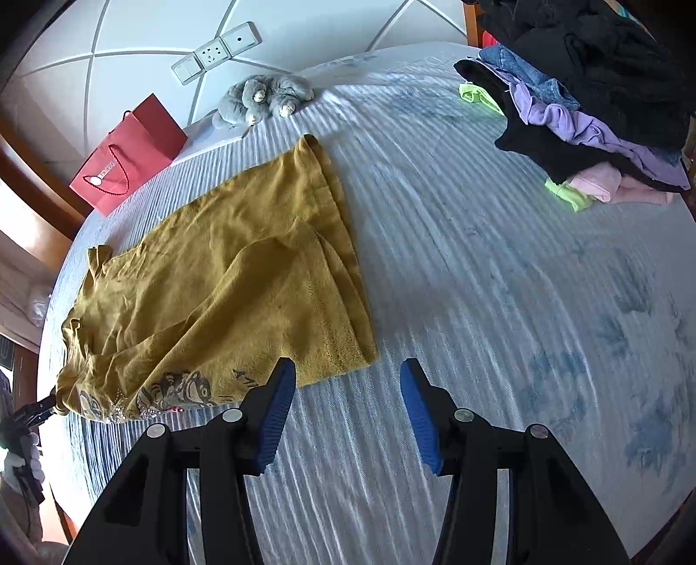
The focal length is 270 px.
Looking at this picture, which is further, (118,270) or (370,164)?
(118,270)

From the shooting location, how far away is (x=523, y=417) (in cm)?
12.0

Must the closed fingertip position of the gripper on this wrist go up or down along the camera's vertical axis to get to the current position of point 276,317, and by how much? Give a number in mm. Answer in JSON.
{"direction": "up", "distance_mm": 21}

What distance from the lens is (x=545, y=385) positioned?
0.122 meters

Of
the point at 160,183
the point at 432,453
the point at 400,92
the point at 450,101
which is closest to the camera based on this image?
the point at 432,453

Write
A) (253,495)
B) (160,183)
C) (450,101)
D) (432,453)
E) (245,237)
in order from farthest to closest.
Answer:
(160,183)
(450,101)
(245,237)
(253,495)
(432,453)

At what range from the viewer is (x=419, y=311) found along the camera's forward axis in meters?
0.164

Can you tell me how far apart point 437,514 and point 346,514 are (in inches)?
2.16

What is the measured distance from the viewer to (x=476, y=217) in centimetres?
17.9

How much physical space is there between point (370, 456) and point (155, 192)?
0.508m

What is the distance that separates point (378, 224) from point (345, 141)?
0.429 ft

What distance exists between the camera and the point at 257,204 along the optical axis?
24.4 cm

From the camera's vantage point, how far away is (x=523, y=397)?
124 millimetres

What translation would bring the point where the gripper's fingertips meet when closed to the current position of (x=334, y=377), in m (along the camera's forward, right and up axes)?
(0.034, -0.008, -0.015)

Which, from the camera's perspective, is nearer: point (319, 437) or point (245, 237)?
point (319, 437)

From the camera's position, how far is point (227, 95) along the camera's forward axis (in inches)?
12.29

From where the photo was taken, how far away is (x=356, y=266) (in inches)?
7.34

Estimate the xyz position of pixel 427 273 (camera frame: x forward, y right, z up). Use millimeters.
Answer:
(173, 55, 15)

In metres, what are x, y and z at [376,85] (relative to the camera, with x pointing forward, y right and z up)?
(0.301, 0.045, 0.307)

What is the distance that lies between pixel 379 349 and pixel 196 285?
0.582 ft

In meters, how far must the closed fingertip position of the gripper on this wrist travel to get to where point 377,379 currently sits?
0.035

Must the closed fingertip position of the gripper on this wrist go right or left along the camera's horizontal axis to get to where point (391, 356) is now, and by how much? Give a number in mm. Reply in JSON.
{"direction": "right", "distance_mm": 27}

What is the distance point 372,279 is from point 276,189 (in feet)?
0.466

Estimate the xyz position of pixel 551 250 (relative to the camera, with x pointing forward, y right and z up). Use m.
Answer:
(0.152, 0.152, 0.033)

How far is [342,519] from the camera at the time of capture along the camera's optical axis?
123 millimetres

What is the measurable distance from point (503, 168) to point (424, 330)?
6.63 inches
